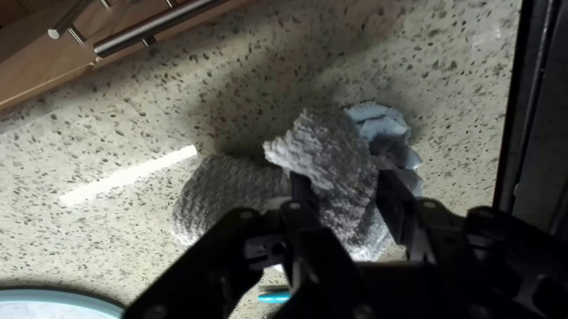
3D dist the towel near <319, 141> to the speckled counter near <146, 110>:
10.1 cm
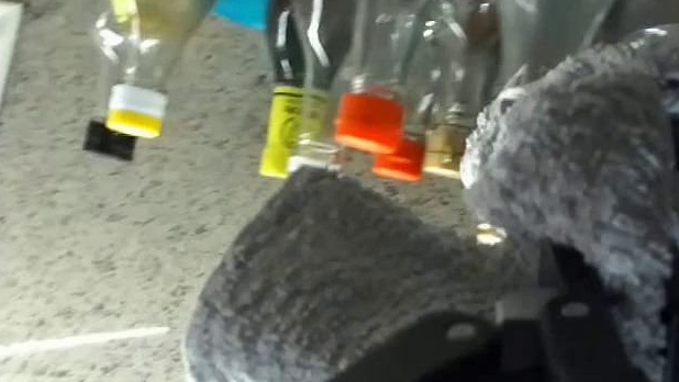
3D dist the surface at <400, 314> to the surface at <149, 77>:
30.3 cm
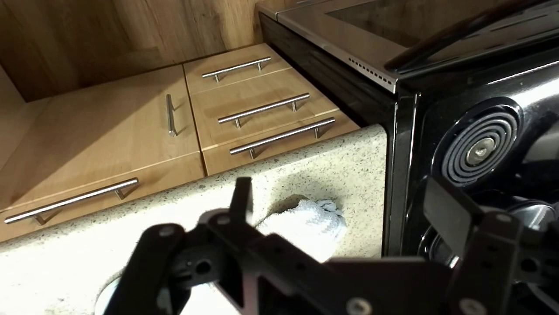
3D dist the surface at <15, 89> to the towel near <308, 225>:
107.4 cm
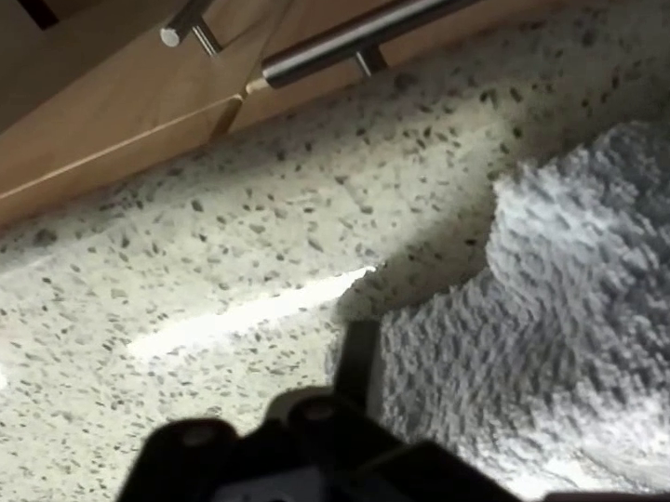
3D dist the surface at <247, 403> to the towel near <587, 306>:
13.9 cm
